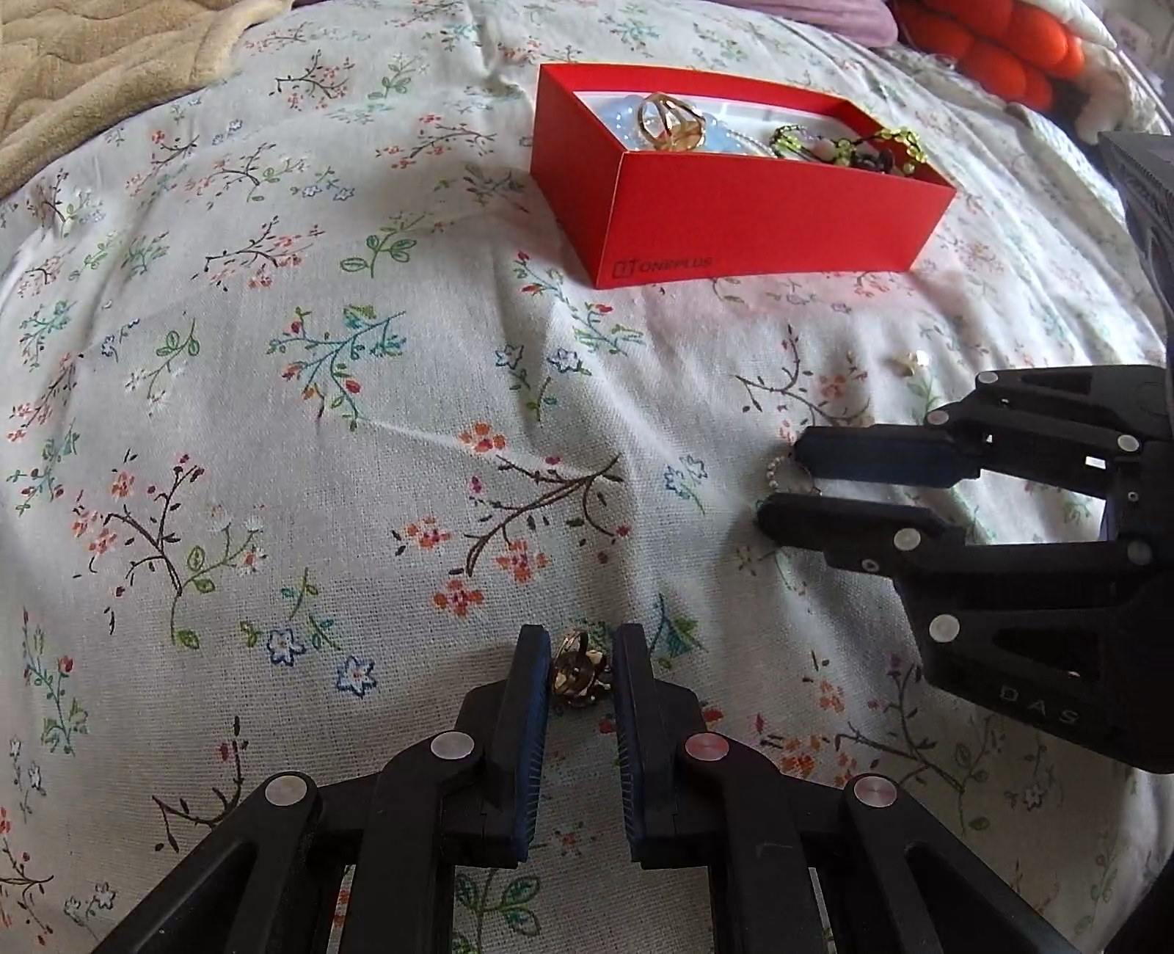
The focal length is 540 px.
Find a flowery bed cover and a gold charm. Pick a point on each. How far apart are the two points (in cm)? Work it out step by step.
Flowery bed cover: pixel (332, 422), depth ≈ 14.0 cm
Gold charm: pixel (580, 667), depth ≈ 11.7 cm
Gap in the image plane ≈ 9.2 cm
Depth gap = 14.0 - 11.7 = 2.3 cm
Straight-line distance = √(gap in the image plane² + depth gap²) = √(9.2² + 2.3²) = 9.5 cm
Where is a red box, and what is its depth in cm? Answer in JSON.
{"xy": [642, 216], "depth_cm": 16.3}
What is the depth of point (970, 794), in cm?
10.6
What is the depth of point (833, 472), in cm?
15.7
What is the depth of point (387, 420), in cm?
14.3
